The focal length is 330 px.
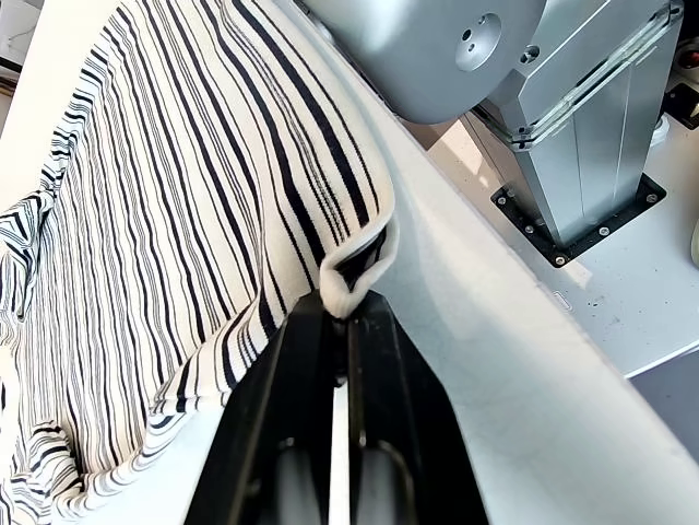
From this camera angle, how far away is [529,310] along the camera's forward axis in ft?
0.283

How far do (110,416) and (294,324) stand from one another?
0.590 ft

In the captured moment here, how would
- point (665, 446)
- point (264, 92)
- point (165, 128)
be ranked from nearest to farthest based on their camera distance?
point (665, 446), point (264, 92), point (165, 128)

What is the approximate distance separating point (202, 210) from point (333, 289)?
0.333 ft

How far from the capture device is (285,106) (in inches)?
4.65

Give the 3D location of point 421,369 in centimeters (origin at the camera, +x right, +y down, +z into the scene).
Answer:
(1.4, 1.7, 6.5)

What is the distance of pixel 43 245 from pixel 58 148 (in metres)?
0.096

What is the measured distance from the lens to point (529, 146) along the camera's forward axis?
262 mm

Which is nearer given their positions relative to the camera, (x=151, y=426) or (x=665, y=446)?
(x=665, y=446)

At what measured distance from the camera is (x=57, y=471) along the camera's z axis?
0.215m

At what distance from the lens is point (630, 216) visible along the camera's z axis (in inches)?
23.58

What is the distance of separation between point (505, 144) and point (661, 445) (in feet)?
0.874

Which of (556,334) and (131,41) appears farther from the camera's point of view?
(131,41)

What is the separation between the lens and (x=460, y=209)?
3.76 inches

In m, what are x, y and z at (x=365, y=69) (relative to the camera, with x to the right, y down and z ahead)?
(0.006, -0.092, 0.144)

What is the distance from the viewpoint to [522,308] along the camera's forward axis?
8.7 cm

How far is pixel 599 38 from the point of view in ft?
0.656

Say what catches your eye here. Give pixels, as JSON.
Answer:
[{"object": "cream hem", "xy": [355, 269]}]
